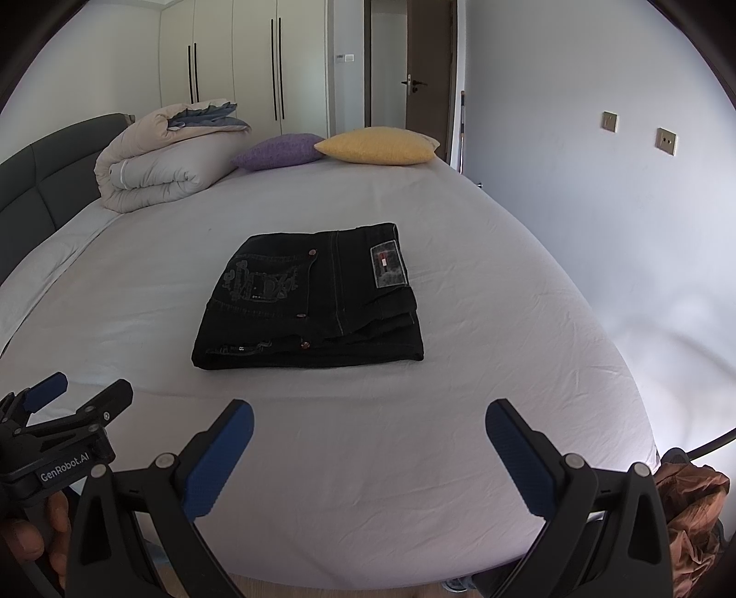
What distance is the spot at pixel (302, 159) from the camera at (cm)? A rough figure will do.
108 centimeters.
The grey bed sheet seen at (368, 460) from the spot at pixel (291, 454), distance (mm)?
78 millimeters.
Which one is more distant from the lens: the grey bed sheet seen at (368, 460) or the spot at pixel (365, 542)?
The grey bed sheet seen at (368, 460).
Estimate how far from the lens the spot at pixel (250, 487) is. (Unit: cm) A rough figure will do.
23 centimeters.
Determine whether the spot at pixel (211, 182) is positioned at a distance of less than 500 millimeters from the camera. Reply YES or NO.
NO.
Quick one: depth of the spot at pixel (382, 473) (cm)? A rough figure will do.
24 centimeters.
